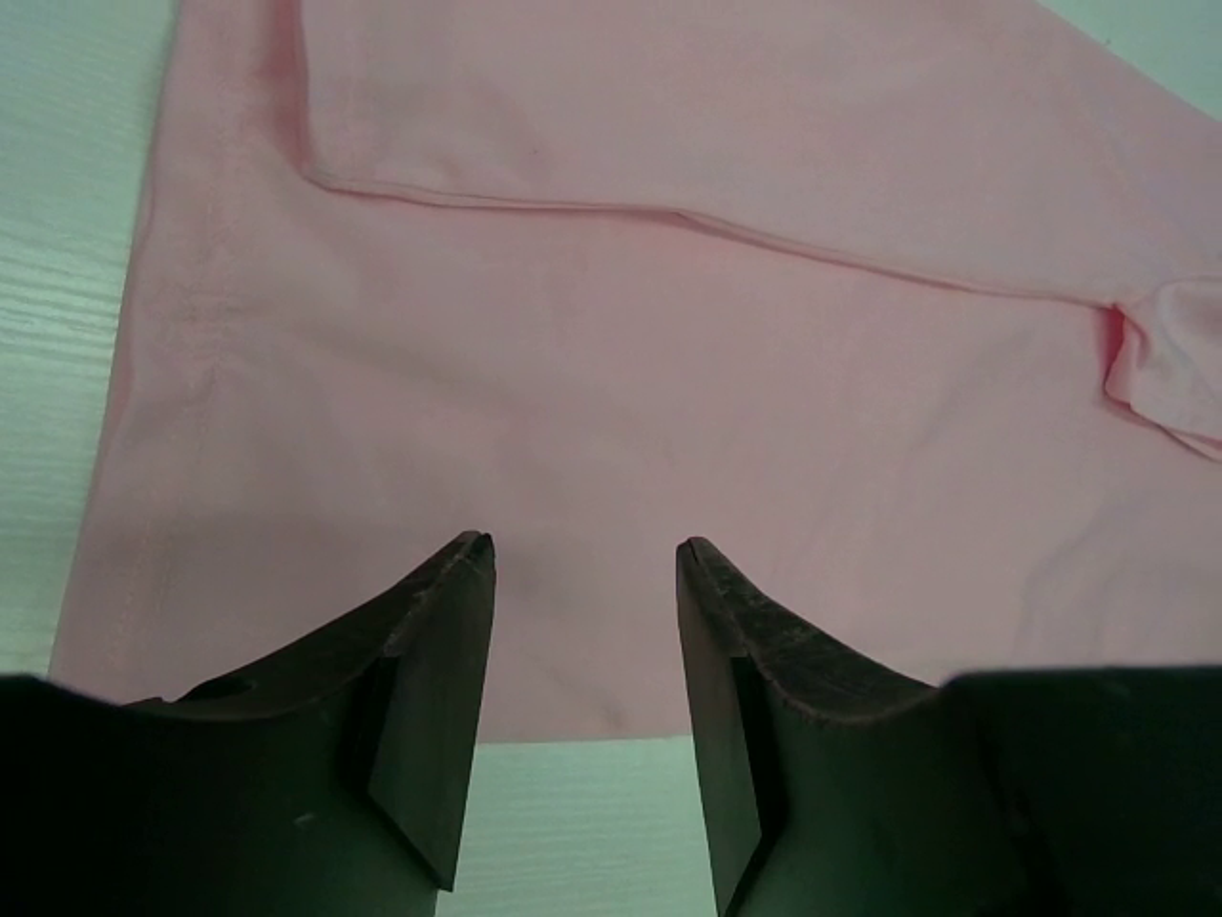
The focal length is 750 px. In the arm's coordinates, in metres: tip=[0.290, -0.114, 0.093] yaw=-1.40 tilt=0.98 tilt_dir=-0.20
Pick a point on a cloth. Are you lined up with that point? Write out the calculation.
Cloth: at (749, 281)
Where the gripper would land if lowered vertically: (468, 524)
Gap right in the picture ≈ 0.102 m
Gap up in the picture ≈ 0.081 m
Picture right, in the arm's axes = (cos(yaw), sin(yaw)) = (cos(-1.40), sin(-1.40)) = (0.170, -0.985)
Picture up, in the arm's axes = (-sin(yaw), cos(yaw)) = (0.985, 0.170)
Move = gap right * picture right + gap up * picture up = 0.102 * (0.170, -0.985) + 0.081 * (0.985, 0.170) = (0.097, -0.087) m
Target = tip + move = (0.290, -0.114) + (0.097, -0.087) = (0.387, -0.201) m
Length of the move = sqrt(0.097^2 + (-0.087)^2) = 0.130 m
Lined up (within 0.02 m)? 0.130 >= 0.02, so no
